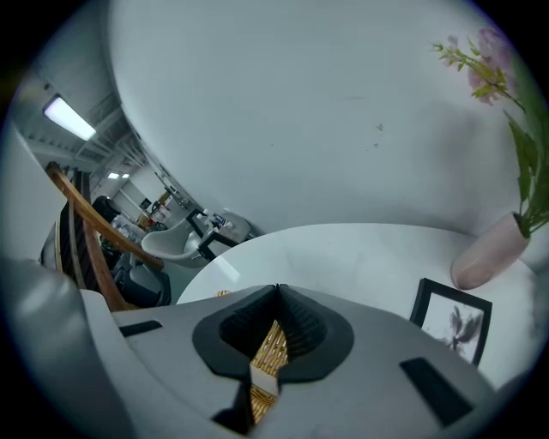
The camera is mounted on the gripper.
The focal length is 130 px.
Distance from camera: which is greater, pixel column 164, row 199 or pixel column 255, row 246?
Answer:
pixel column 164, row 199
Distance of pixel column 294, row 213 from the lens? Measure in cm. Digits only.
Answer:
44.8
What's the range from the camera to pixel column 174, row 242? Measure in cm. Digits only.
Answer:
79.1
